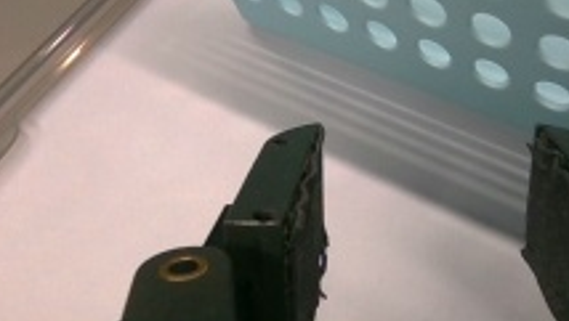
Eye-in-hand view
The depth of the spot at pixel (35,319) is 0.16 meters.
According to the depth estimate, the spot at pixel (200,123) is 0.17 meters from the camera.
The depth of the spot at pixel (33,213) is 0.17 meters.
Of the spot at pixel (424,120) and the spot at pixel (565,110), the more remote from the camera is the spot at pixel (424,120).
